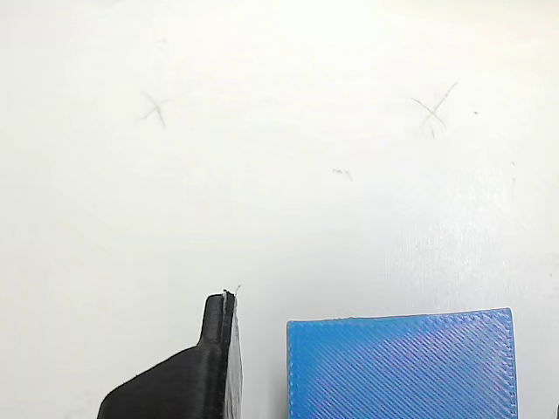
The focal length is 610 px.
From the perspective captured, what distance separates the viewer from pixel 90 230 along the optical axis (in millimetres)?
214

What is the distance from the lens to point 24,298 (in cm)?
20.6

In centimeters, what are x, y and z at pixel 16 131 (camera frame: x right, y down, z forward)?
(-12.4, -3.6, 23.7)

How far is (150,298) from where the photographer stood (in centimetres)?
20.2

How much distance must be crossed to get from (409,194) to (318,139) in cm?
3.9

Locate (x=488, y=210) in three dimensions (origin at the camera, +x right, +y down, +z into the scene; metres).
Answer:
(0.067, 0.000, 0.202)

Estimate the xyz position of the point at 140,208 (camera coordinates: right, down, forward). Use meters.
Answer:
(-0.057, -0.001, 0.216)

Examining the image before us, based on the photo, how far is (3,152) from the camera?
0.234 meters

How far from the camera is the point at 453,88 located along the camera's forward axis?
0.222 meters

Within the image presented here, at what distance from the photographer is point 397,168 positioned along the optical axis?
0.211 m

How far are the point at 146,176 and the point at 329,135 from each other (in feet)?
0.229

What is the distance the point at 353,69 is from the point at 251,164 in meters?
0.056

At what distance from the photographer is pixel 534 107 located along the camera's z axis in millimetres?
216

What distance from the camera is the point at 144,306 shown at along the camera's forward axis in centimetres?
20.1

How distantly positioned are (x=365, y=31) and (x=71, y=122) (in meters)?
0.129

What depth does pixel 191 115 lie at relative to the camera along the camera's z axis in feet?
0.751

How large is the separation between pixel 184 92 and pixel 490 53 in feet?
0.412

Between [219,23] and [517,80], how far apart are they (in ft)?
0.420
